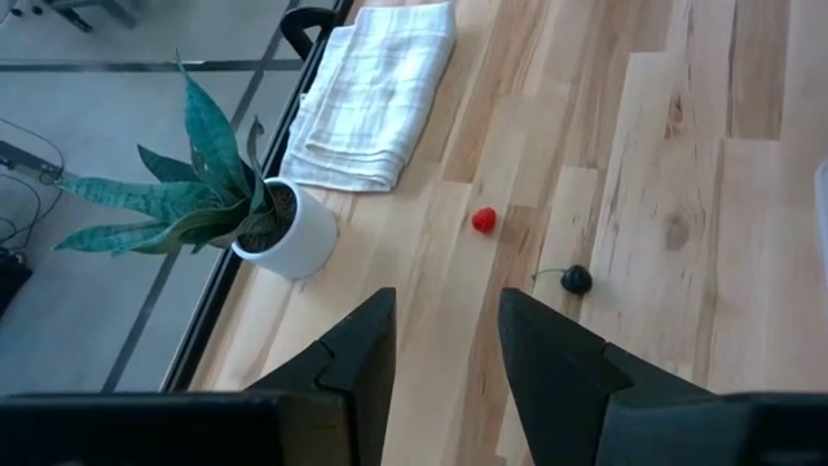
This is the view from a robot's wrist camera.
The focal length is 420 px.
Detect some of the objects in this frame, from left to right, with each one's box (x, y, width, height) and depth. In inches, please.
- potted snake plant: [56, 69, 282, 209]; 15.4 in
- white plaid cloth: [281, 3, 174, 189]; 20.6 in
- red raspberry: [471, 207, 26, 27]; 16.6 in
- dark cherry: [560, 265, 33, 31]; 14.4 in

